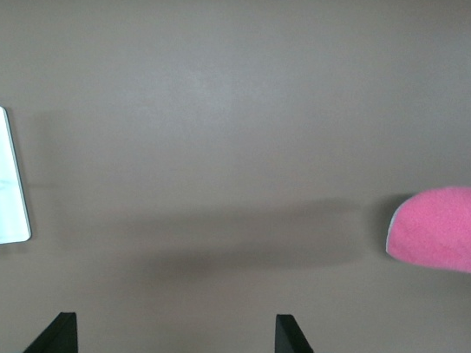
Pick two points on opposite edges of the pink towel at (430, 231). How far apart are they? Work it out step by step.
True size ~ 11.7 cm
Edge pixels: (430, 190), (430, 266)
Apparent size = 266 - 190 = 76 px
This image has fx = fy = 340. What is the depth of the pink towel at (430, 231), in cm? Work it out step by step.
Depth = focal length * true size / apparent size = 340 * 11.7 / 76 = 52.3 cm
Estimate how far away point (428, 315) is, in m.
0.619
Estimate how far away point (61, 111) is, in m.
0.569
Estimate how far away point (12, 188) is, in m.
0.585
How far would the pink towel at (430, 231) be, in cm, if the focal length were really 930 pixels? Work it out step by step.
Depth = focal length * true size / apparent size = 930 * 11.7 / 76 = 143.2 cm
